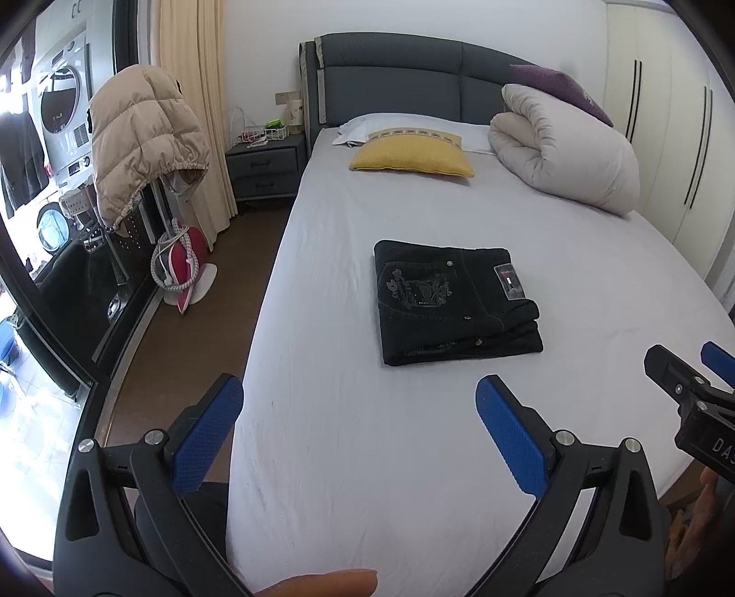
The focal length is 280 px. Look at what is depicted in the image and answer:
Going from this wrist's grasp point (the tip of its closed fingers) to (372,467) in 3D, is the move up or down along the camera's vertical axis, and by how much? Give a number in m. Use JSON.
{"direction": "down", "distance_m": 0.108}

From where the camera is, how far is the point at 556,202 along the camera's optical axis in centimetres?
70.7

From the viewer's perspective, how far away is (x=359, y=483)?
7.98 inches

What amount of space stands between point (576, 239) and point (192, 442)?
2.481ft

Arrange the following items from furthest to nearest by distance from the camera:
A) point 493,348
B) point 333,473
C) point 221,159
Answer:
point 221,159 → point 493,348 → point 333,473

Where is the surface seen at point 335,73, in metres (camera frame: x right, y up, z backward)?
(-0.173, 1.400, -1.338)

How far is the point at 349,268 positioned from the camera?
16.24 inches

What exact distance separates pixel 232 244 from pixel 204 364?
0.799 m

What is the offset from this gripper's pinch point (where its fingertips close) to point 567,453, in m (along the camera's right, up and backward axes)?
(0.058, -0.008, 0.075)

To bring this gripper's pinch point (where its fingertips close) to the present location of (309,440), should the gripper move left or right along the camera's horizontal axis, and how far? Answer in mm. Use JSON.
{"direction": "left", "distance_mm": 47}

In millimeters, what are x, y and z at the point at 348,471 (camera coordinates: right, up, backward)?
(-12, -146, -210)

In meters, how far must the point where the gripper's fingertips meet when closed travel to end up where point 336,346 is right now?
0.182

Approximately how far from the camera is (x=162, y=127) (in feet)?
2.323

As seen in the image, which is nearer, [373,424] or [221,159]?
[373,424]

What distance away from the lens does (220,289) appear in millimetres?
1290

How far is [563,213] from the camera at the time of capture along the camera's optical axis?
0.645m

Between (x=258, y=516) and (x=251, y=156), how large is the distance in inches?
67.69

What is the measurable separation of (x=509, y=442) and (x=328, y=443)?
18.9cm

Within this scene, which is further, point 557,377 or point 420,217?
point 420,217

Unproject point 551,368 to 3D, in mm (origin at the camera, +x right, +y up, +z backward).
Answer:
(228, -83, -281)

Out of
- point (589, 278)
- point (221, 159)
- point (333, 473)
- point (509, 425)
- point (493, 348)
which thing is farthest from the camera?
point (221, 159)

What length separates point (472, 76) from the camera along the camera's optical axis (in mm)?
1307

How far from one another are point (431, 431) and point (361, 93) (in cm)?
183.7

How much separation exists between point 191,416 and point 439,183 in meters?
0.773

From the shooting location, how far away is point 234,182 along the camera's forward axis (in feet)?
4.987

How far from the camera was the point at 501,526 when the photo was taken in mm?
162
